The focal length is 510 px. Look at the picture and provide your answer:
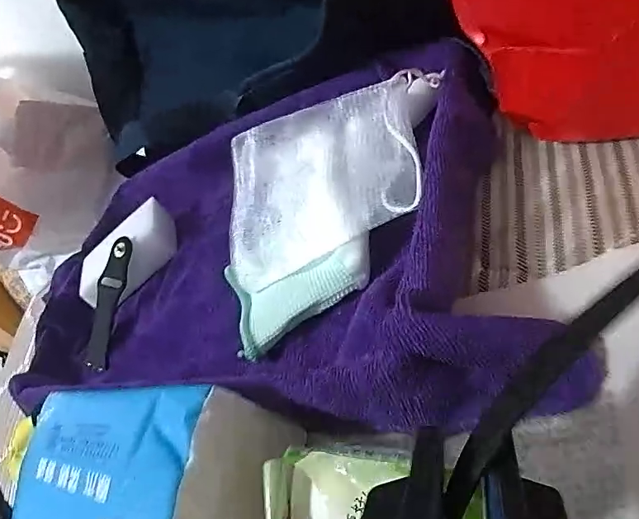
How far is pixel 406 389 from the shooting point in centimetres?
14.9

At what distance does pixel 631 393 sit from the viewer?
5.05 inches

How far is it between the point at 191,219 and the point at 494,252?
0.247 meters

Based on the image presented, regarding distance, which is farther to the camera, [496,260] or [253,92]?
[253,92]

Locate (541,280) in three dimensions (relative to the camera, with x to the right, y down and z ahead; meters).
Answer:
(0.082, 0.007, 0.175)

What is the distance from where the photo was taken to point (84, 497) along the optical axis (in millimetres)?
168

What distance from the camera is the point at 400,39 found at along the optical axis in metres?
0.278

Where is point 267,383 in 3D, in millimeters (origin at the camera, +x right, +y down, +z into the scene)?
(-19, 43, 175)

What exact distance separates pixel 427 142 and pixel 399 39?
0.093 metres

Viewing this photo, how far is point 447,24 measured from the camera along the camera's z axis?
0.890 feet

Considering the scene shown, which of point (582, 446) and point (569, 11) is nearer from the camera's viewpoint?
point (582, 446)

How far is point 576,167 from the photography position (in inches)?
7.98

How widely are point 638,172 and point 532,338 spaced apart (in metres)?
0.100

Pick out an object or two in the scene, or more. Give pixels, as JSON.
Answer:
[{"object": "thin black strap", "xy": [585, 320]}, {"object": "mesh pouch", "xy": [321, 172]}]

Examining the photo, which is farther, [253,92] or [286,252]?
[253,92]

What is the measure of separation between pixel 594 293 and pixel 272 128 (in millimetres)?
184

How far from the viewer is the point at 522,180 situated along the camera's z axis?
0.216 meters

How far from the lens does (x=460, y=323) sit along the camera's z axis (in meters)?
0.145
